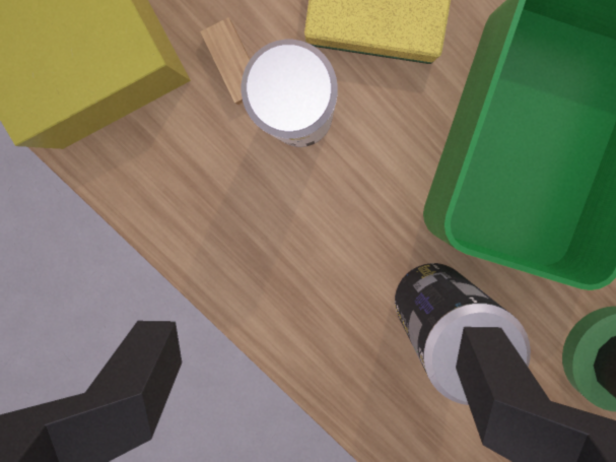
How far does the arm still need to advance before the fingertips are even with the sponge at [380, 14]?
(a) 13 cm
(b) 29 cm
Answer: b
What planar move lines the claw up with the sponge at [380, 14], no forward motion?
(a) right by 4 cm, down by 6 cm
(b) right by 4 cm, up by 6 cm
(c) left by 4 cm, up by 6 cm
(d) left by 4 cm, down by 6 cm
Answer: b
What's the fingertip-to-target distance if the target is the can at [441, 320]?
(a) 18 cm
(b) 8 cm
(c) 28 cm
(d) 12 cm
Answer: a
